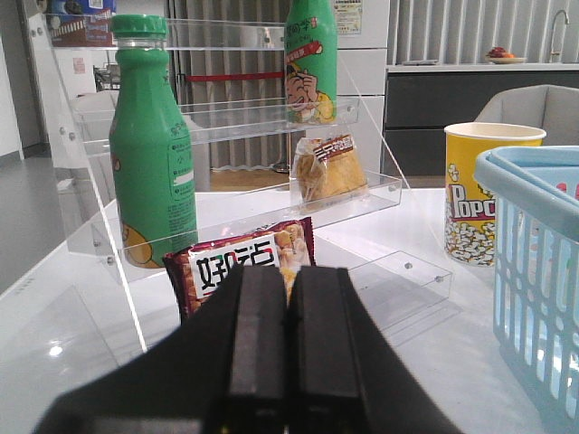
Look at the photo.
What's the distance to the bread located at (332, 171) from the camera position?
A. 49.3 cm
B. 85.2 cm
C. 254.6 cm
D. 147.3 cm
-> A
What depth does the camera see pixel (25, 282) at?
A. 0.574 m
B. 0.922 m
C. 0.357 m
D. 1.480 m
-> A
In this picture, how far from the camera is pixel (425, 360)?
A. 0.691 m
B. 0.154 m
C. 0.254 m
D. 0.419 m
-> D
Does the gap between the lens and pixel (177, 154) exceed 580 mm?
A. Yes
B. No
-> B
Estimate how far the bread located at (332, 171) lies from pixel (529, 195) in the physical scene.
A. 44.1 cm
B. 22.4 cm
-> B
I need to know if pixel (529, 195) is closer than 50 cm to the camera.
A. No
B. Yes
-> B
